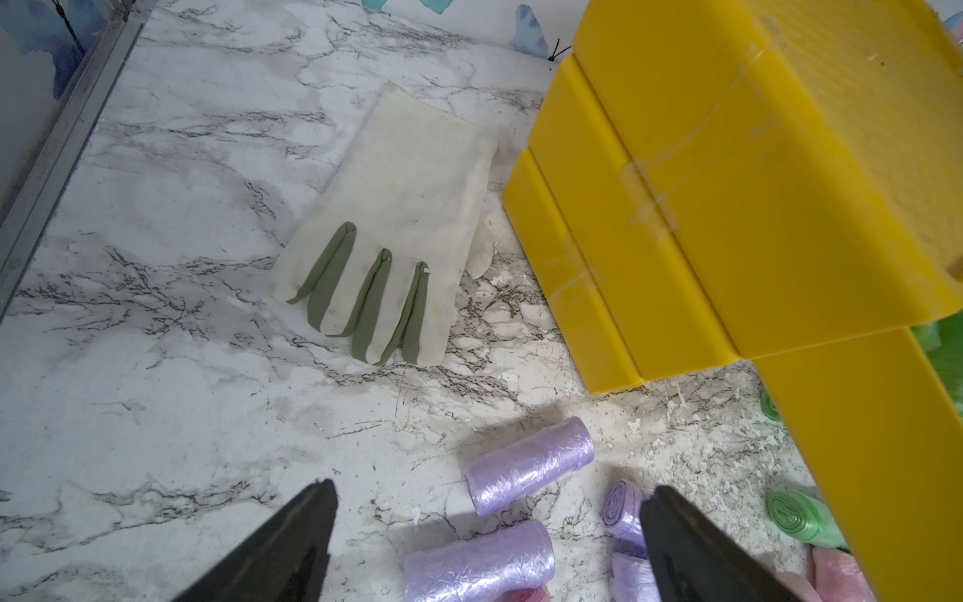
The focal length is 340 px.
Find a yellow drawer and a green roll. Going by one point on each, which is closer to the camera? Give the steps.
Yellow drawer: at (670, 327), depth ≈ 20.2 cm
Green roll: at (800, 515), depth ≈ 29.5 cm
Comparison: 20.2 < 29.5
Closer: yellow drawer
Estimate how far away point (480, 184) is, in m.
0.34
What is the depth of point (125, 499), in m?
0.21
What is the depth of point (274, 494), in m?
0.23
